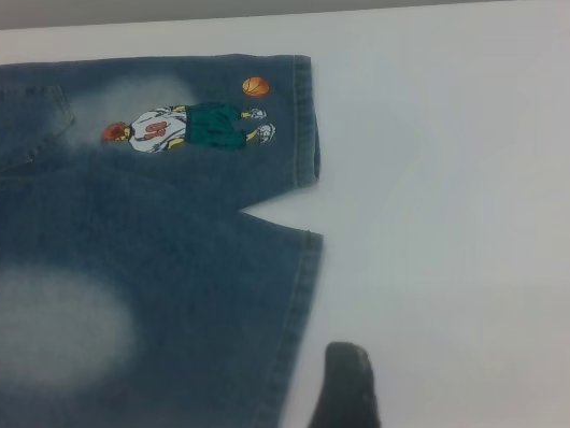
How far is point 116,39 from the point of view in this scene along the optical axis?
0.753 m

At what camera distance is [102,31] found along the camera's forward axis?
30.12 inches

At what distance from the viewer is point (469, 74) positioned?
66.9 centimetres

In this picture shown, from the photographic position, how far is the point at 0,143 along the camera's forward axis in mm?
644

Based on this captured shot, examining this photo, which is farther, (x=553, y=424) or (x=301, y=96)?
(x=301, y=96)

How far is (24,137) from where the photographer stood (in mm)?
646

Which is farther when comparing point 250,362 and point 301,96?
point 301,96

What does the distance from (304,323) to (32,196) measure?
279mm

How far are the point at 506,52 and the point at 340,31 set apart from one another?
17.6cm

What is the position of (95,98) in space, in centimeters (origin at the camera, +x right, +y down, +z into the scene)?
(-19.8, -12.1, 68.0)

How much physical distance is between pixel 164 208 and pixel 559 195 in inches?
13.35

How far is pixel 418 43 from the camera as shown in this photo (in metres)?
0.706

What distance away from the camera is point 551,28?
0.704 m

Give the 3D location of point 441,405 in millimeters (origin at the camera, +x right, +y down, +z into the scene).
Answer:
(108, 132, 457)

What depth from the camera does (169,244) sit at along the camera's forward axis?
0.550 metres

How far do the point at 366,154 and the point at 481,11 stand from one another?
25.0cm

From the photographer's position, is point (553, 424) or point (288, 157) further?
point (288, 157)

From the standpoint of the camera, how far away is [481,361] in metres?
0.474

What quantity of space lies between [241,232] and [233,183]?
0.058 m

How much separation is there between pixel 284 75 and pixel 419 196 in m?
0.206

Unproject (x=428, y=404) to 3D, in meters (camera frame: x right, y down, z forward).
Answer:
(0.099, 0.132, 0.458)
